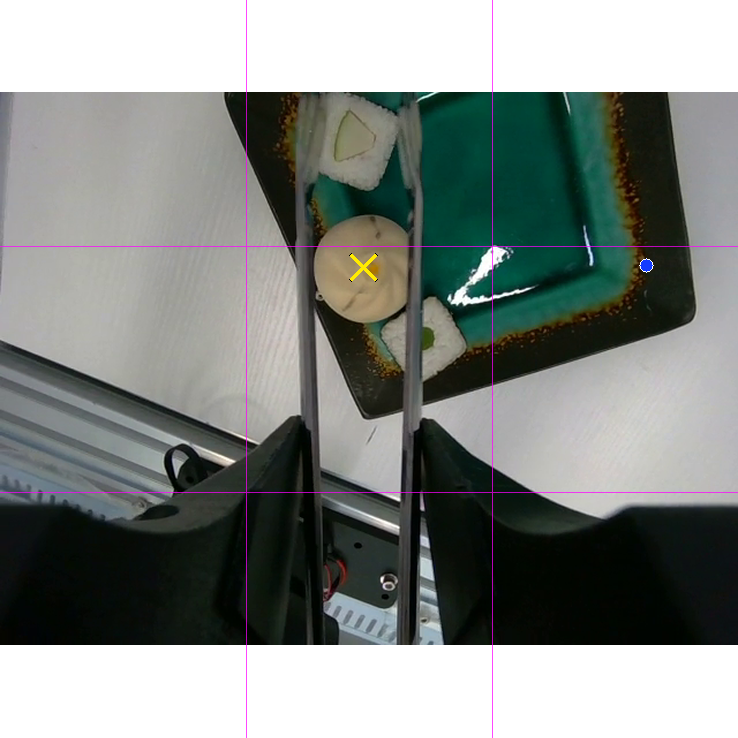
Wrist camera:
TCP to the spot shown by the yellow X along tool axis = 0.112 m
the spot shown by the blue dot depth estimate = 0.249 m
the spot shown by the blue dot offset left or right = Right: 0.155 m
